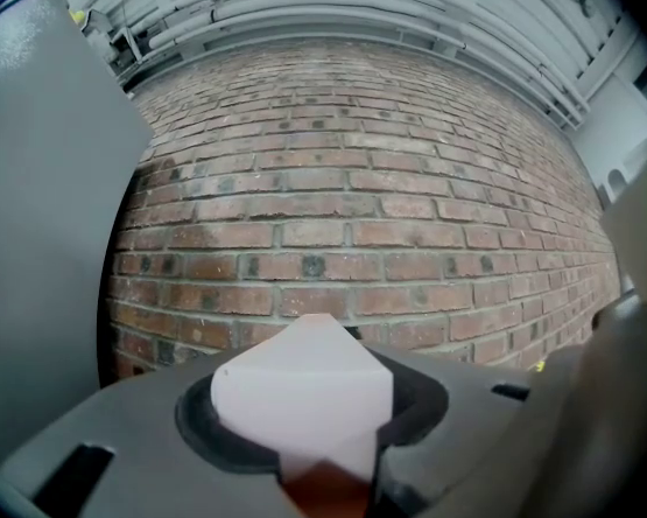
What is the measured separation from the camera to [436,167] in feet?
1.160

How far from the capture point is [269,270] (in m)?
0.284

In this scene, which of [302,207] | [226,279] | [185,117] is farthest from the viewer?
[185,117]

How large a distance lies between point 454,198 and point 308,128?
37.1 centimetres

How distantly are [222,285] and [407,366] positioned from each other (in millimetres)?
296

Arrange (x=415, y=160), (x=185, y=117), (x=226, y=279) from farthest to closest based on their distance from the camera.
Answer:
(x=185, y=117)
(x=415, y=160)
(x=226, y=279)

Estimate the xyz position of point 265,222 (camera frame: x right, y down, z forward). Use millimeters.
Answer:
(-105, -67, 304)

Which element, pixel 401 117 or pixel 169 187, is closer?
pixel 169 187

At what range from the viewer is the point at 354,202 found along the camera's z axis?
320 millimetres

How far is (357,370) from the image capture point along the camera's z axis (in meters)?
0.066

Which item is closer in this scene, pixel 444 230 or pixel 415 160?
pixel 444 230

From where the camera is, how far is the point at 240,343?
9.95 inches

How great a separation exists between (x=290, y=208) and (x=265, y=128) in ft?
0.822

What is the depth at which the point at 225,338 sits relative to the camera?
0.253m

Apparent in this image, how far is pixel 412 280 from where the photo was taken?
0.290 meters

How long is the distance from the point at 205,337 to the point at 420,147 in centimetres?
61.4

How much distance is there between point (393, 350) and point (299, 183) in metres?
0.320

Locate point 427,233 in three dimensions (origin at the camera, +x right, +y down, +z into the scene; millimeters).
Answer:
(198, -47, 312)

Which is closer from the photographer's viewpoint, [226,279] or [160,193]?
[226,279]

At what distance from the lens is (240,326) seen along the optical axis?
0.260 meters

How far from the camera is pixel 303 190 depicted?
32.2 centimetres

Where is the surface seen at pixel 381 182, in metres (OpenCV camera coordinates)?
(0.119, -0.154, 0.334)

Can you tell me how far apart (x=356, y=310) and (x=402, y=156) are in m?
0.349
